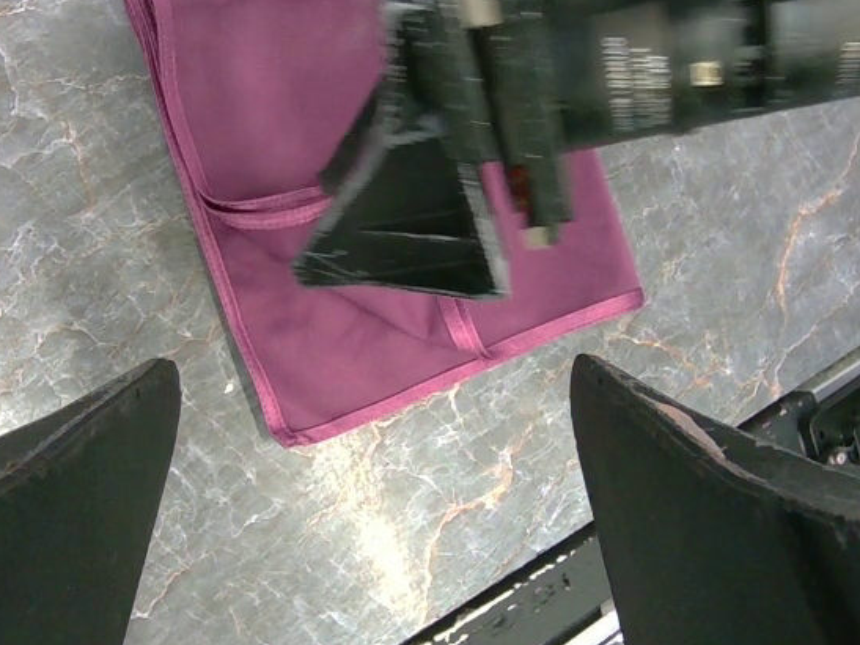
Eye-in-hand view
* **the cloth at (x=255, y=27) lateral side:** left
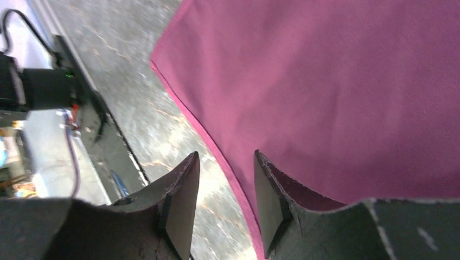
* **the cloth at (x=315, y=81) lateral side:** right
